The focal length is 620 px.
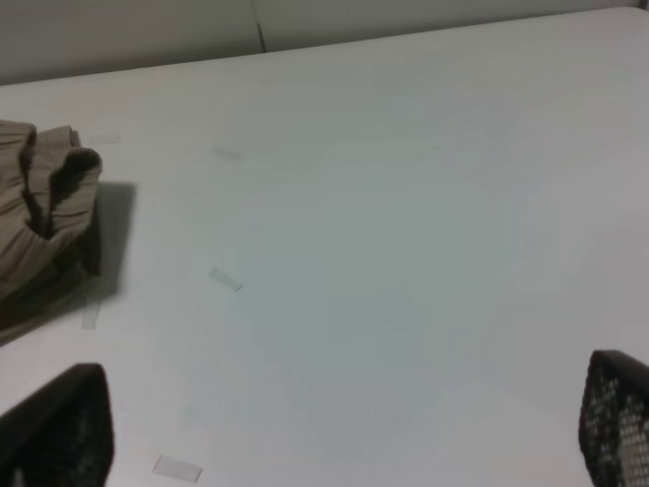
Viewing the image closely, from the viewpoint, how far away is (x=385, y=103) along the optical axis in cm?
60.3

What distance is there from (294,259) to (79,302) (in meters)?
0.169

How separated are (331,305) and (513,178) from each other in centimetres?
19.5

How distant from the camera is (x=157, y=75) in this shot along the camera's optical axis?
675mm

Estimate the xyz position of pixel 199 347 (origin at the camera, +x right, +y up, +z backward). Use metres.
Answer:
(-0.091, -0.074, -0.445)

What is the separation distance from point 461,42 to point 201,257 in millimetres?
367

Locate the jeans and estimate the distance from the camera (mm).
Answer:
(41,213), 458 mm

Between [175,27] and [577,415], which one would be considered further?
[175,27]

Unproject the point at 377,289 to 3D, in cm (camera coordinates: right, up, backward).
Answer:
(3.8, -3.4, -46.1)

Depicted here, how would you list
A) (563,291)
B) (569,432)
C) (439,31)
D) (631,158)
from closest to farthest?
(569,432) → (563,291) → (631,158) → (439,31)

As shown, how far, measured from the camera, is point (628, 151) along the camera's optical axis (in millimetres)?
528

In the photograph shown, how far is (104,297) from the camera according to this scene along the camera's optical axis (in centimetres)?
48.3

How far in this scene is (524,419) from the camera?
1.264ft

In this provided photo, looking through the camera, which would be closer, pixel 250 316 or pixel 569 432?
pixel 569 432

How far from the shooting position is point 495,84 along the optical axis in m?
0.606

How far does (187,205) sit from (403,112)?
0.728 feet

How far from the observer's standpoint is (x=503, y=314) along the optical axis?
1.431ft

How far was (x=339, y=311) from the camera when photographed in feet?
1.480
